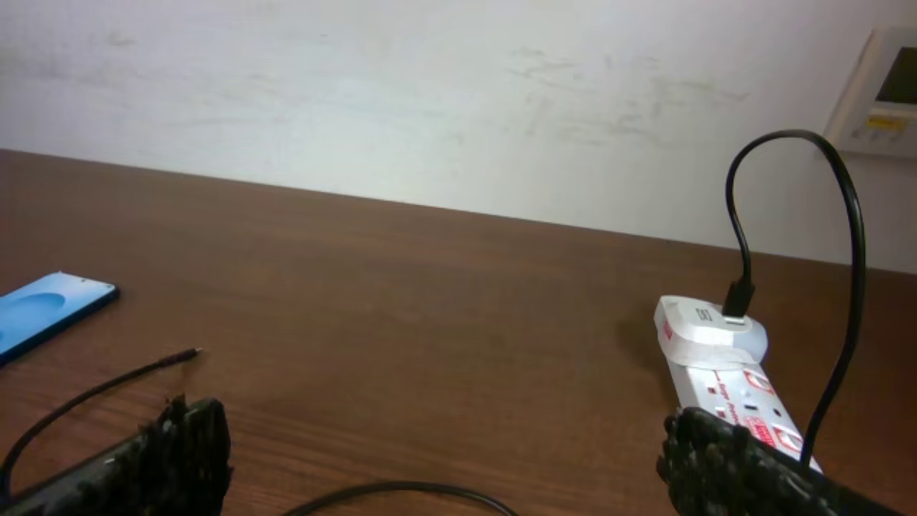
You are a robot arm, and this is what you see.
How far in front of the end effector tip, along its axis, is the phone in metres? Roughly 0.247m
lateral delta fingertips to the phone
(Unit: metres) Left: 0.337m
